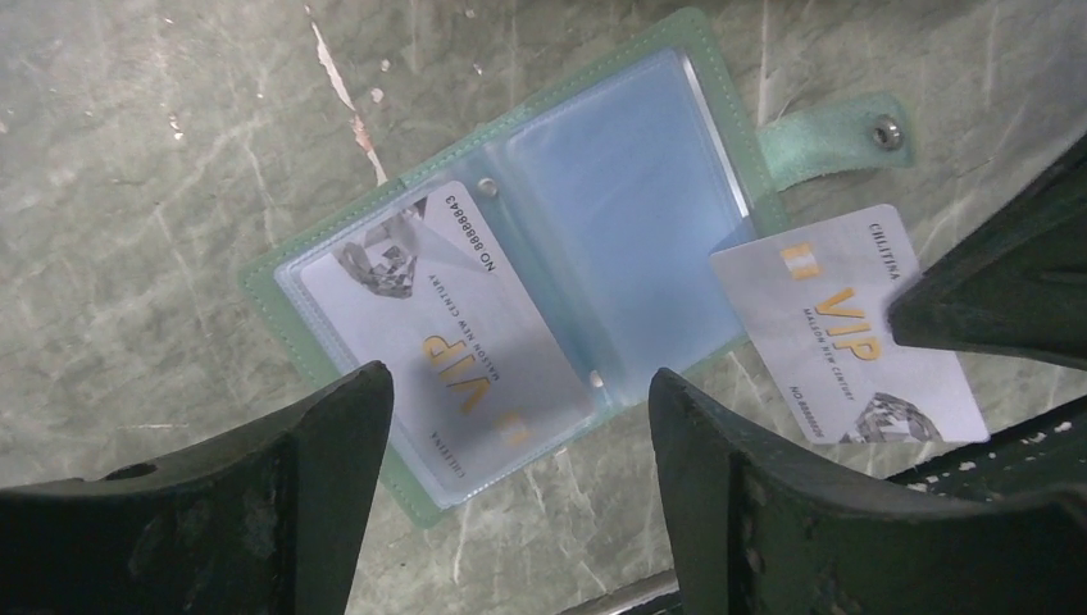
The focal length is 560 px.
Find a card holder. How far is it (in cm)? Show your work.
Location: (609, 182)
Opposite edges: (465, 137), (624, 406)
Apparent size = sqrt((624 - 465)^2 + (406 - 137)^2) = 312 px
Actual size ≈ 9.9 cm
Distance = focal length * actual size / apparent size = 560 * 9.9 / 312 = 17.8 cm
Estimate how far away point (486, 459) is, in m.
0.178
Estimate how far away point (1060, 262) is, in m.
0.119
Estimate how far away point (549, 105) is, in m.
0.165
